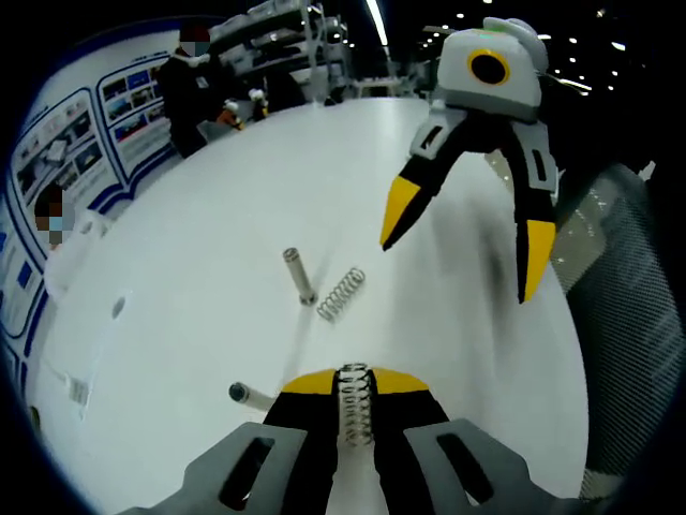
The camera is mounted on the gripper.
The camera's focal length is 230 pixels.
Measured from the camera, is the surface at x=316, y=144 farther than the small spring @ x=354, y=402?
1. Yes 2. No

1

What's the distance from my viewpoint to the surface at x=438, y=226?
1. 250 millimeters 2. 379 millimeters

1

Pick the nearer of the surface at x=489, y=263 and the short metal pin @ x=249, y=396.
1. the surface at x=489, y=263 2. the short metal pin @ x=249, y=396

2

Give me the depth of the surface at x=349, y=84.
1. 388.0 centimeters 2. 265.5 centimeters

2

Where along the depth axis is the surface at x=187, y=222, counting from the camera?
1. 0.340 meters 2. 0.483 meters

1

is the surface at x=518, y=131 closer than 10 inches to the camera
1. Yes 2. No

1

